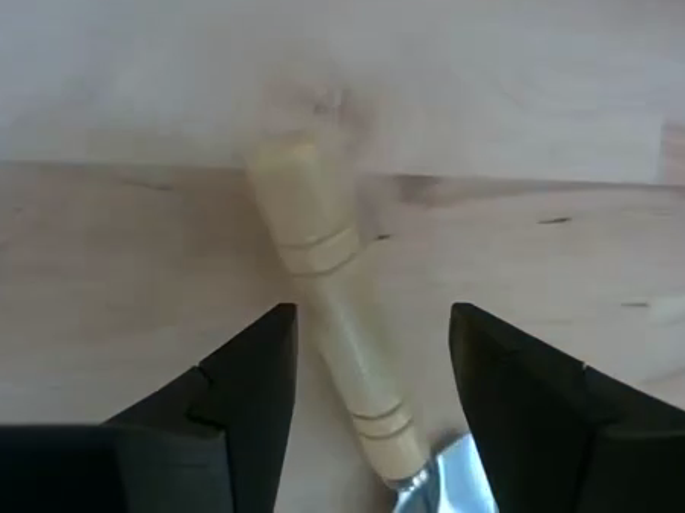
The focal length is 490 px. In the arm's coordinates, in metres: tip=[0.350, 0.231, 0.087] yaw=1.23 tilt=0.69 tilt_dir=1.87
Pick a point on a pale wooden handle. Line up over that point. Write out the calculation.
Pale wooden handle: pixel (334, 308)
Where the gripper would land: (349, 324)
Gap right in the picture: about -0.004 m
Gap up in the picture: about 0.004 m
Picture right, in the arm's axes = (cos(yaw), sin(yaw)) = (cos(1.23), sin(1.23)) = (0.334, 0.942)
Picture up, in the arm's axes = (-sin(yaw), cos(yaw)) = (-0.942, 0.334)
Move = gap right * picture right + gap up * picture up = -0.004 * (0.334, 0.942) + 0.004 * (-0.942, 0.334) = (-0.005, -0.002) m
New position = tip + move = (0.350, 0.231) + (-0.005, -0.002) = (0.345, 0.229) m
Length of the move = sqrt((-0.005)^2 + (-0.002)^2) = 0.005 m
Lined up before the move (within 0.02 m)? 0.005 < 0.02, so yes
